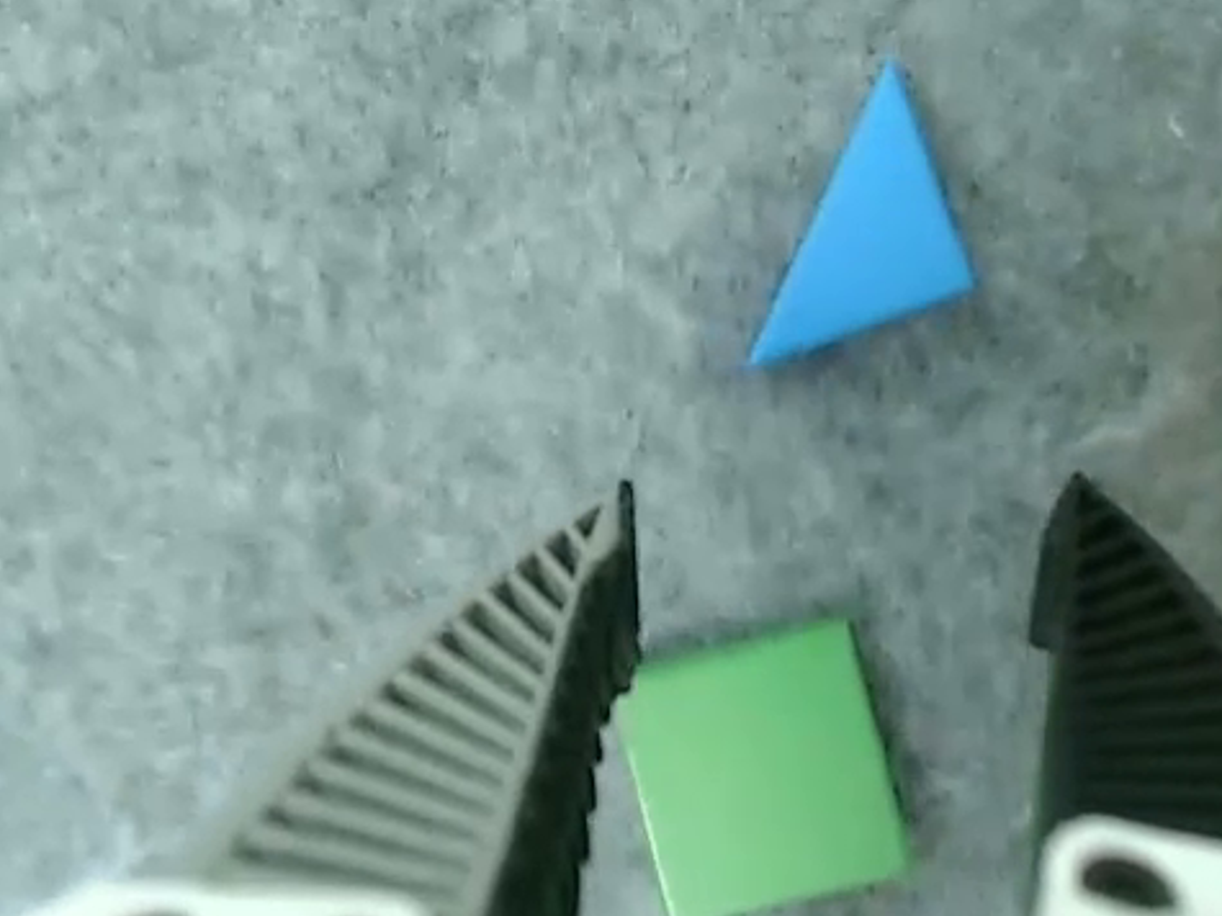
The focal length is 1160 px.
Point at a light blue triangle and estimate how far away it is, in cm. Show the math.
Position in the image: (870, 227)
Edges: (816, 210), (970, 282)
Apparent span = sqrt((970 - 816)^2 + (282 - 210)^2) = 170 px
Real span: about 2.4 cm
Depth = focal length * real span / apparent span = 1160 * 2.4 / 170 = 16.4 cm
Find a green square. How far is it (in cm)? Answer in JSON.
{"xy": [757, 770], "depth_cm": 16.3}
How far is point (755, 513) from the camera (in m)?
0.17
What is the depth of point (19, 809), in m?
0.17
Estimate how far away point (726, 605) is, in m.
0.17
